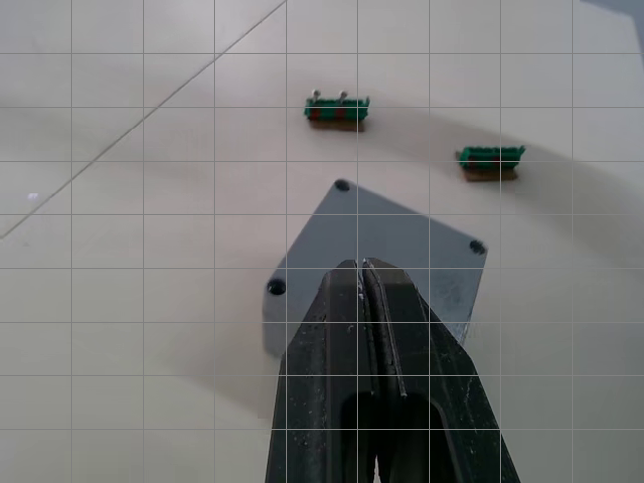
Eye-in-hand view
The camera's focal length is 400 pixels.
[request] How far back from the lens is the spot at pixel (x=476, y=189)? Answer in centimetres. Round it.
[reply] 30
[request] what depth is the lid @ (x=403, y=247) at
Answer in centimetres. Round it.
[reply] 18
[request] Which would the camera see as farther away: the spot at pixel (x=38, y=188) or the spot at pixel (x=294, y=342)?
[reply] spot at pixel (x=38, y=188)
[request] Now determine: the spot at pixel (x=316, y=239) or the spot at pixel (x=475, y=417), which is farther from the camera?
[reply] spot at pixel (x=316, y=239)
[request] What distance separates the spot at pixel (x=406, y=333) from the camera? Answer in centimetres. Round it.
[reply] 7
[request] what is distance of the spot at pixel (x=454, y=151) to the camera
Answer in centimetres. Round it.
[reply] 32
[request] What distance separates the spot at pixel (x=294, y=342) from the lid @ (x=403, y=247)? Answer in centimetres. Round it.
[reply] 12
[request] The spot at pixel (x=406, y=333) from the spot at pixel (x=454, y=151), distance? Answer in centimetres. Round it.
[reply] 28
